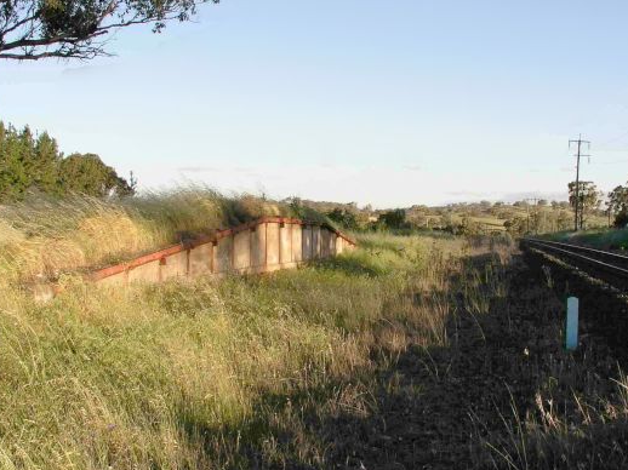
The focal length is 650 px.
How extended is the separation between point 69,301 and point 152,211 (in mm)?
5866

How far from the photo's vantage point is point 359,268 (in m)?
21.5

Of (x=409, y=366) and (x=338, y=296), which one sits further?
(x=338, y=296)

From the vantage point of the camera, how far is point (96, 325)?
8.13m

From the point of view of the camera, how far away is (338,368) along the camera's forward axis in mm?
7641

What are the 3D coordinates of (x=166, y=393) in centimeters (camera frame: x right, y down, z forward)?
(-143, 153, 627)

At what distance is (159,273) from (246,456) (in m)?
7.35

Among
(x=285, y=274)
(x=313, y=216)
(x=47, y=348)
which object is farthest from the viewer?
(x=313, y=216)

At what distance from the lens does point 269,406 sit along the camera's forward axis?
6.31 metres

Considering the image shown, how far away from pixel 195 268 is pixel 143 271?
2.07 metres

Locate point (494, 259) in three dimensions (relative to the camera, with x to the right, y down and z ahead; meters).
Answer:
(8.41, 1.17, 30.46)

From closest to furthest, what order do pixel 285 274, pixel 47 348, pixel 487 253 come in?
pixel 47 348, pixel 285 274, pixel 487 253

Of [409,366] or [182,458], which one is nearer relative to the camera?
[182,458]

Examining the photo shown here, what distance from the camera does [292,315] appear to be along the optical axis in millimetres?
10773

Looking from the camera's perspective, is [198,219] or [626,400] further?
[198,219]

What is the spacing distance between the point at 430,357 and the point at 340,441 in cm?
309

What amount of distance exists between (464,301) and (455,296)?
135 centimetres

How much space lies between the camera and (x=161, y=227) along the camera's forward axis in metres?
13.6

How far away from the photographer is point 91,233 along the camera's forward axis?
11.6 meters

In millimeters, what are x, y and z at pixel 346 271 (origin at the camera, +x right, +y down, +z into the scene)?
(986, 1142, 20004)

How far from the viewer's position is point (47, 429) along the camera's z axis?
4920 mm

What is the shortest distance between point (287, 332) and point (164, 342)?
6.43 feet

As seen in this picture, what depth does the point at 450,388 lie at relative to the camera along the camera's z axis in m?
7.09
